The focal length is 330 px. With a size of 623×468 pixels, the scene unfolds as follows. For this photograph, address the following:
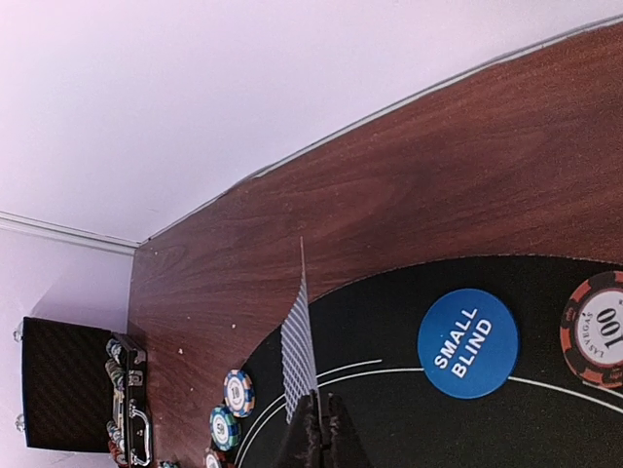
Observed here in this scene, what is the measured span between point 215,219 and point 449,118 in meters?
0.265

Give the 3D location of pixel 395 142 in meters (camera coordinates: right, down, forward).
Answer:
(0.047, -0.052, 0.187)

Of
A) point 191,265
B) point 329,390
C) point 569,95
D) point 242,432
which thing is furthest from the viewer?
point 191,265

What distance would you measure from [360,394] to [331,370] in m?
0.025

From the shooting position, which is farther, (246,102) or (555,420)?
(246,102)

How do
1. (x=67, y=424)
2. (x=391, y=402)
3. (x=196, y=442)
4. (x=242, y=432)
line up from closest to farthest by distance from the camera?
1. (x=391, y=402)
2. (x=242, y=432)
3. (x=196, y=442)
4. (x=67, y=424)

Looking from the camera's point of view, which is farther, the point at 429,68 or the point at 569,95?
the point at 429,68

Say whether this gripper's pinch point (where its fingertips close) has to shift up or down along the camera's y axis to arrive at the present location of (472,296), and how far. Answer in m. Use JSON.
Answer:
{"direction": "up", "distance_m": 0.027}

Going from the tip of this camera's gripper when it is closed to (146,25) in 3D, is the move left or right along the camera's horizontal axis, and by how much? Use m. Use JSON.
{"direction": "left", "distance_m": 0.089}

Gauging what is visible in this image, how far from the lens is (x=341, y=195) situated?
21.3 cm

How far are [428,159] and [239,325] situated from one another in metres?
0.201

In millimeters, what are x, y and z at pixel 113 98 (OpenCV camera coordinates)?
(-143, -93, 190)

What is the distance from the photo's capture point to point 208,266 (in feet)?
1.115

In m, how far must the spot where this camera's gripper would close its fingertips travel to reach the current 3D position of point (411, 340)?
0.074

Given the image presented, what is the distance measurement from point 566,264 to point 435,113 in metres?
0.107

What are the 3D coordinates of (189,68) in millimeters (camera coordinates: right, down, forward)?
(-75, -96, 169)

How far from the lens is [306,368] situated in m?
0.104

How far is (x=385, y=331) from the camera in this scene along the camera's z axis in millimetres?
163

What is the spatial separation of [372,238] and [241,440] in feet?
0.659

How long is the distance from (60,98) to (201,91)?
0.384 feet

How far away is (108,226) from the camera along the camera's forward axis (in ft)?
1.807

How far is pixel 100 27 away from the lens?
0.128m

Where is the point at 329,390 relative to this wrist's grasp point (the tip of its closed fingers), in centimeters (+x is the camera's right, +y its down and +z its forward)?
(0.6, 3.9, 8.8)

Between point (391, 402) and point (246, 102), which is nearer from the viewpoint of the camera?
point (391, 402)

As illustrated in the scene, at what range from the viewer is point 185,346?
353mm

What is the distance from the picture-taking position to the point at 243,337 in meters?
0.263

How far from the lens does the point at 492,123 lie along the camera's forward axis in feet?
0.468
